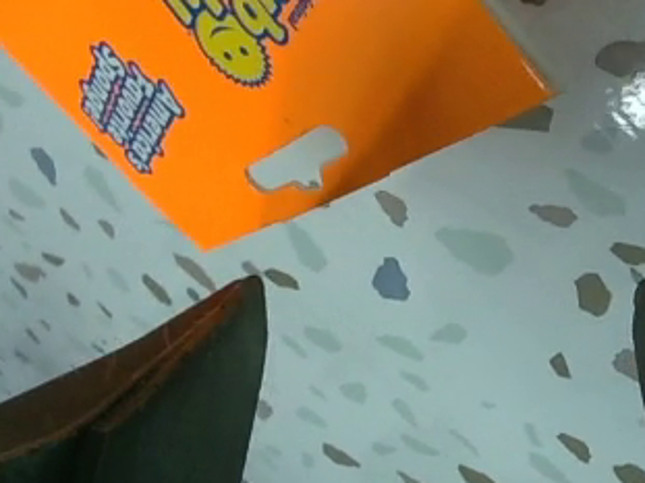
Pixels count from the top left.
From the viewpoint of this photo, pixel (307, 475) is 37.7 cm away.
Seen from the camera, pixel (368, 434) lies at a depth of 30.1 cm.
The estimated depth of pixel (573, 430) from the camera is 21.5 cm.
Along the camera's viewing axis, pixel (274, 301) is 26.8 cm out.
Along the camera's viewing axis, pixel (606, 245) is 15.9 cm out.
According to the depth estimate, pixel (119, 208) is 29.0 cm from the camera.
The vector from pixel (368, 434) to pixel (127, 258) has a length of 11.0 cm.
